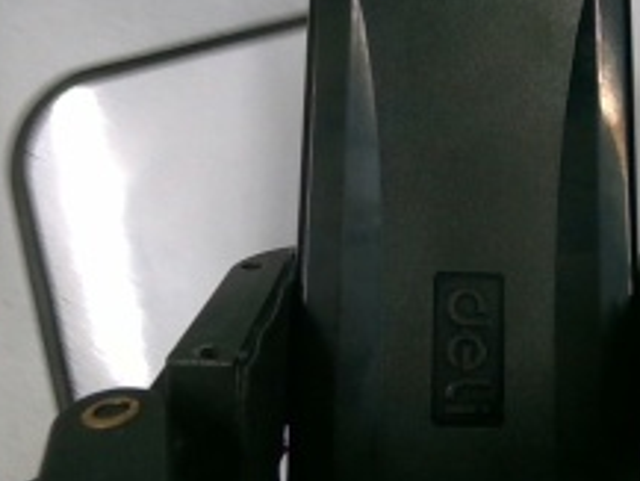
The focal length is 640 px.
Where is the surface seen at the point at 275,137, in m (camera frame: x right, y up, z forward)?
(-0.008, 0.020, 0.124)

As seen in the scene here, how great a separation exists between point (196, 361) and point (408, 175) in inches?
1.40

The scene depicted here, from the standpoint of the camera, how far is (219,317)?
7.5 cm

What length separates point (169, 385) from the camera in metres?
0.06

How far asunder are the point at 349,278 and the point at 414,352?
0.01 m

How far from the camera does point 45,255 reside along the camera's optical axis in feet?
0.41

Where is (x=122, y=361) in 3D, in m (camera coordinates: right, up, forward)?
(-0.035, -0.022, 0.120)

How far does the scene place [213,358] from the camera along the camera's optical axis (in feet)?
0.21

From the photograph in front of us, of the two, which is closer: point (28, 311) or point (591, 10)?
point (591, 10)

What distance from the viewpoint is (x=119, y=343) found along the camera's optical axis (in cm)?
12.0

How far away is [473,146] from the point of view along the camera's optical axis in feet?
0.27

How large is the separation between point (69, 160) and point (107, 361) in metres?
0.04

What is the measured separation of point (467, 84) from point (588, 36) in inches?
0.68

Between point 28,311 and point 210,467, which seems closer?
point 210,467

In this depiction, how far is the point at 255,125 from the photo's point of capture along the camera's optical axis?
0.12 m

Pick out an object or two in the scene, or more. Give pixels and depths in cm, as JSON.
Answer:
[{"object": "black box", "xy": [470, 261], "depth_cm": 7.9}]

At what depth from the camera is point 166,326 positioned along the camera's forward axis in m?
0.12
